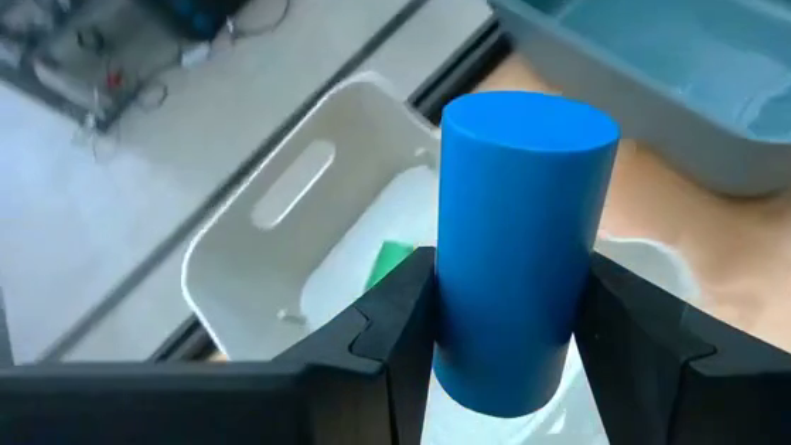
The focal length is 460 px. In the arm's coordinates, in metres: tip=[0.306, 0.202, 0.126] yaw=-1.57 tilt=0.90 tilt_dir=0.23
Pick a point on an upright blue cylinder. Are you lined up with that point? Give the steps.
Upright blue cylinder: pixel (522, 254)
Where the gripper would land if lowered straight down: (498, 274)
Gap right in the image ≈ 0.010 m
Gap up in the image ≈ -0.007 m (as if seen from straight overhead; perspective puts the point's pixel above the landing spot)
Image right, in the arm's axes = (cos(yaw), sin(yaw)) = (cos(-1.57), sin(-1.57)) = (0.001, -1.000)
Image up, in the arm's axes = (-sin(yaw), cos(yaw)) = (1.000, 0.001)
Move = gap right × image right + gap up × image up = 0.010 × (0.001, -1.000) + (-0.007) × (1.000, 0.001) = (-0.007, -0.010) m
New position = tip + move = (0.306, 0.202) + (-0.007, -0.010) = (0.299, 0.192) m
Length of the move = √((-0.007)² + (-0.010)²) = 0.012 m
Lined up (within 0.02 m)? 0.012 < 0.02, so yes
